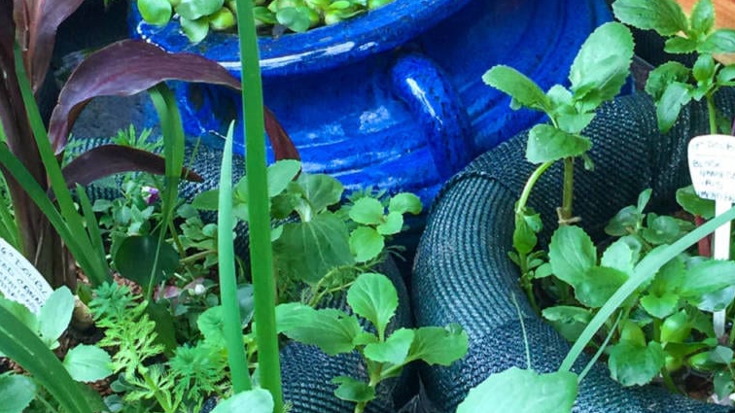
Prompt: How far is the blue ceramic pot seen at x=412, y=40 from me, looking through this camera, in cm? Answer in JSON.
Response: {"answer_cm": 110.3}

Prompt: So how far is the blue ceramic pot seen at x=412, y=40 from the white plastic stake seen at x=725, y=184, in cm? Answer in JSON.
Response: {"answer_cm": 27.5}

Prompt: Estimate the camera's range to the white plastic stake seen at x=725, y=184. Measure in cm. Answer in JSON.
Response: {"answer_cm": 91.8}

